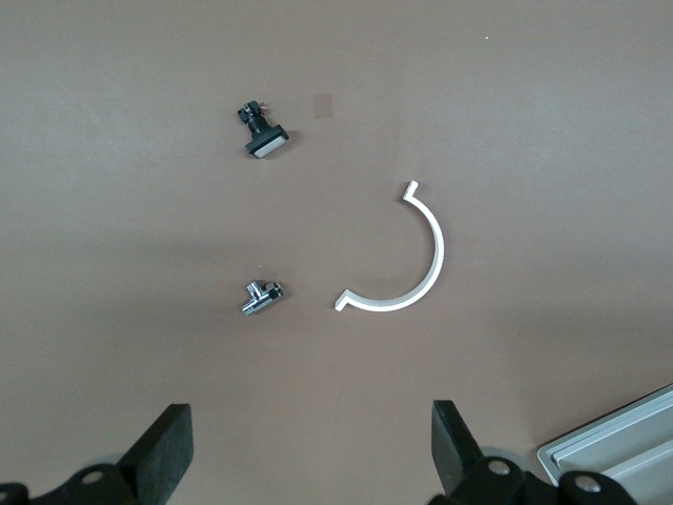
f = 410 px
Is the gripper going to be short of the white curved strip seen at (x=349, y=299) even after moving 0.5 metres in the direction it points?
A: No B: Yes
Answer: A
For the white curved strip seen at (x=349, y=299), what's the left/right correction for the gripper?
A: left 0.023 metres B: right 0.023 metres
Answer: B
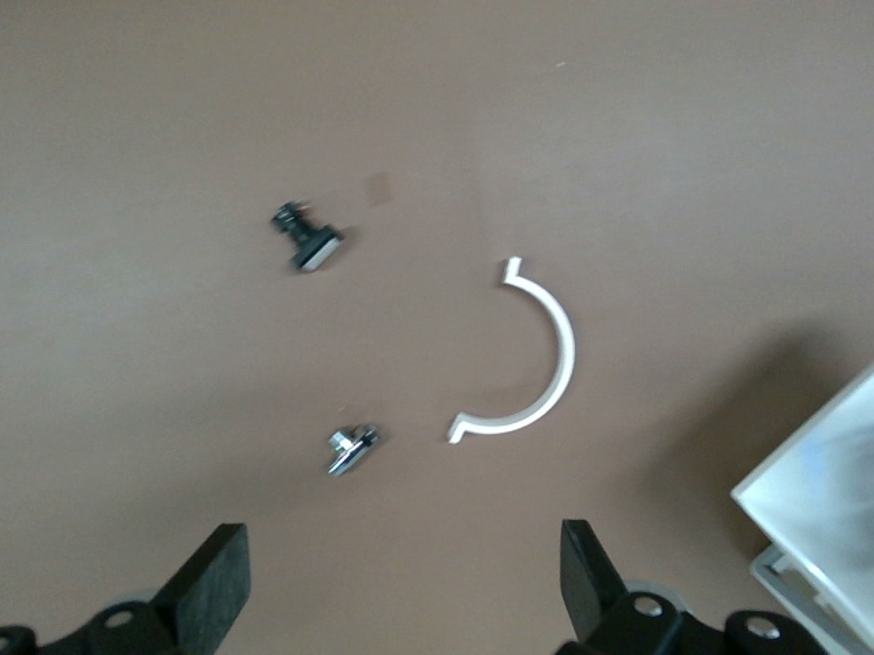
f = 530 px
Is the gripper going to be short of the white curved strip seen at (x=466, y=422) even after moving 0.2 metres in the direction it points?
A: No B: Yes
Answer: B
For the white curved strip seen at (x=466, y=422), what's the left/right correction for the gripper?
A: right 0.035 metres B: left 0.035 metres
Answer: A
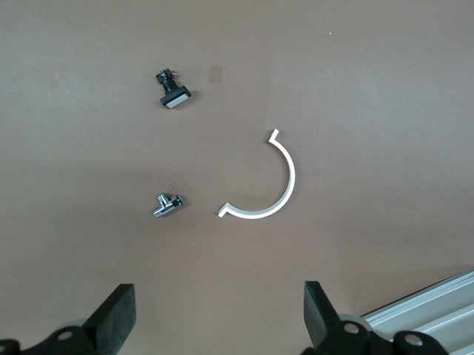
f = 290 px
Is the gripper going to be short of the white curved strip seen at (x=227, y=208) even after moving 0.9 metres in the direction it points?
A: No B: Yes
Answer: A
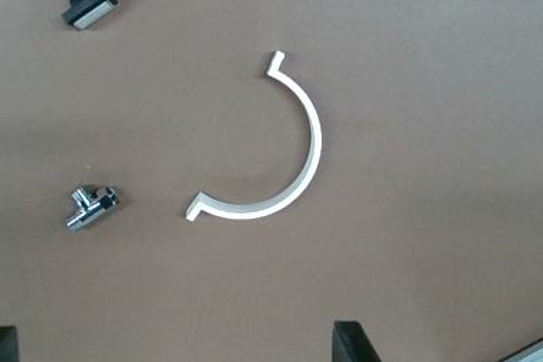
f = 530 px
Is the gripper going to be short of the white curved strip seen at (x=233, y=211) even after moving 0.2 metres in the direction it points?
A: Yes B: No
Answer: A
